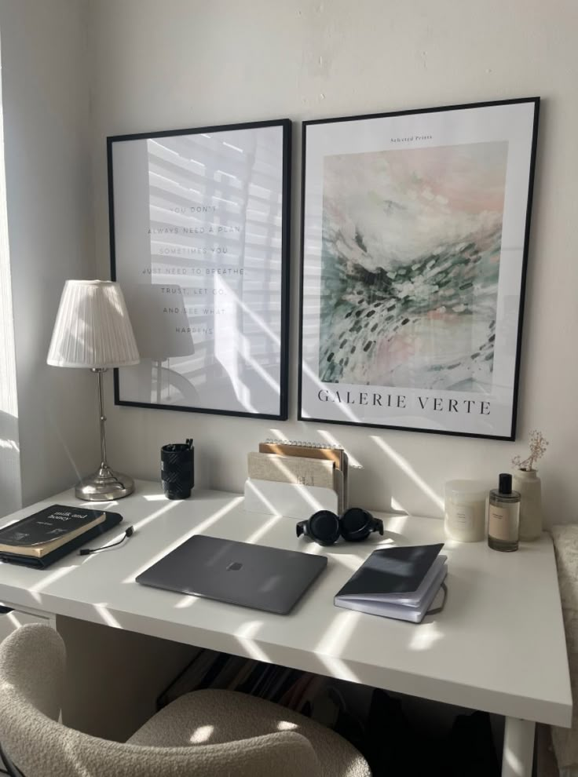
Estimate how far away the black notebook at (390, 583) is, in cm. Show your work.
Edges: (342, 586), (442, 586)
Physical span parallel to the image plane ≈ 19.3 cm
Span in pixels = 442 − 342 = 100 px
Focal length ≈ 630 px
Distance = focal length × physical span ÷ span in pixels = 630 × 19.3 ÷ 100 = 121.6 cm
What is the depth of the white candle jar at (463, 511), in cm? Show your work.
Edges: (465, 480), (465, 543)
Physical span parallel to the image plane ≈ 15.1 cm
Span in pixels = 543 − 480 = 63 px
Distance = focal length × physical span ÷ span in pixels = 630 × 15.1 ÷ 63 = 151.0 cm
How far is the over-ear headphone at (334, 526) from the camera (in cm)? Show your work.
Edges: (295, 530), (383, 523)
Physical span parallel to the image plane ≈ 20.9 cm
Span in pixels = √((383 − 295)² + (530 − 523)²) = 88 px
Distance = focal length × physical span ÷ span in pixels = 630 × 20.9 ÷ 88 = 149.6 cm
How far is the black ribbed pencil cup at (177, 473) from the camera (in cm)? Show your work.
Edges: (177, 443), (177, 500)
Physical span parallel to the image plane ≈ 16.2 cm
Span in pixels = 500 − 443 = 57 px
Distance = focal length × physical span ÷ span in pixels = 630 × 16.2 ÷ 57 = 179.1 cm
